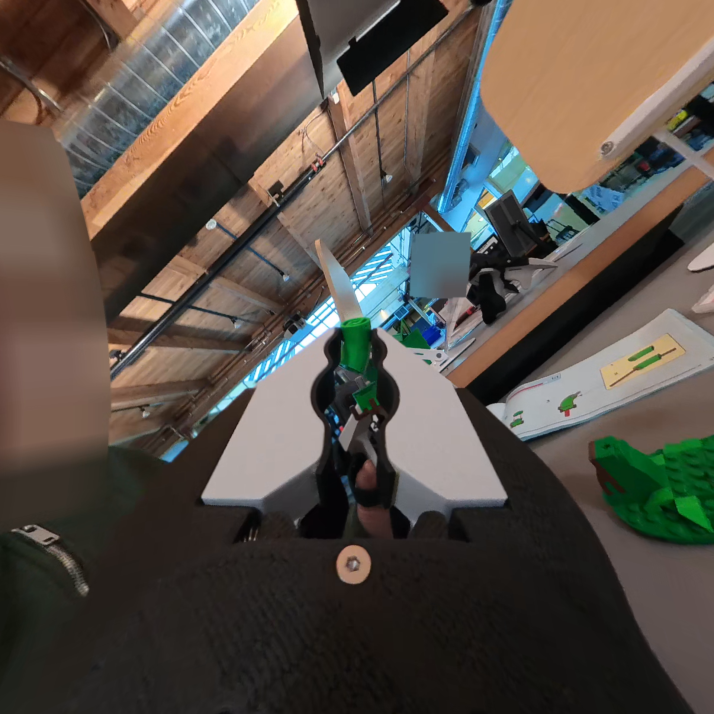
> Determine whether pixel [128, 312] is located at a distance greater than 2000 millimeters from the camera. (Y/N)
Y
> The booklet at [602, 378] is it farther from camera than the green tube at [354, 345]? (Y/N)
Y
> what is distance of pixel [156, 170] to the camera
199.6 centimeters
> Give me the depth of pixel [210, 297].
453.1 centimeters
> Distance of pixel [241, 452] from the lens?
7.5 centimeters
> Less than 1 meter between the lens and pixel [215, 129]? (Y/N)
N
